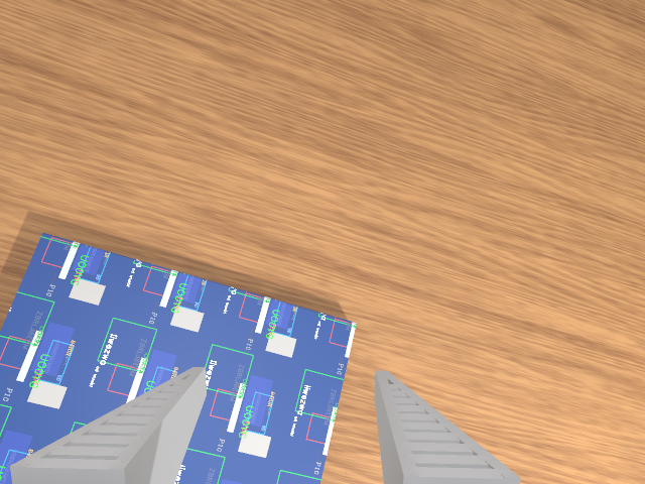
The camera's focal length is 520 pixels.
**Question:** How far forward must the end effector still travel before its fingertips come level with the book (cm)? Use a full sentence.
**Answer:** The approach-axis offset between the TCP and the book is 20.0 cm.

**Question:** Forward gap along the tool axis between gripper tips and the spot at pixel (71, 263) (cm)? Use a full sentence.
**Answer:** Measured along the approach axis, the fingertips are short of the spot at pixel (71, 263) by 20.7 cm.

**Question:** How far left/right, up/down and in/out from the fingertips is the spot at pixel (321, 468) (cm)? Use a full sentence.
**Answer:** For the jaws to reach the spot at pixel (321, 468), they need to travel 0.5 cm to the right, 16.3 cm down and 18.6 cm forward.

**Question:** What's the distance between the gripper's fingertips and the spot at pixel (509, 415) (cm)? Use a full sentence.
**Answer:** Measured from the fingertips, the spot at pixel (509, 415) is 33.7 cm away.

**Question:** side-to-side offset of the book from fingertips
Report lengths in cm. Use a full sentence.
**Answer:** The horizontal offset in the image from the tool tip to the book is 11.3 cm to the left.

